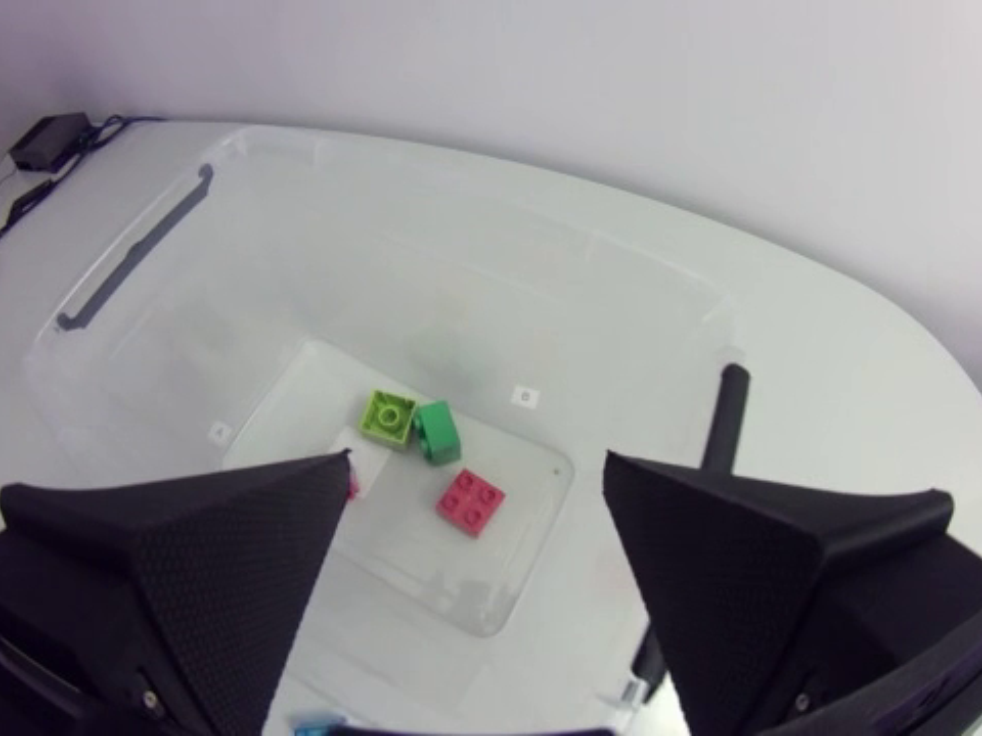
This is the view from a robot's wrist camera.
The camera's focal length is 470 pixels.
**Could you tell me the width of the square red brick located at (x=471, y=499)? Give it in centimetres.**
3.0 cm

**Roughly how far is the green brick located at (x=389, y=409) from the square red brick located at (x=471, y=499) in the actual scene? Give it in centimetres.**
8.0 cm

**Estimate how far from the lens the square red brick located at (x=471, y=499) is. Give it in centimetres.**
27.5 cm

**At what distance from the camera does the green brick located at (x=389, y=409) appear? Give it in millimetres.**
300 mm

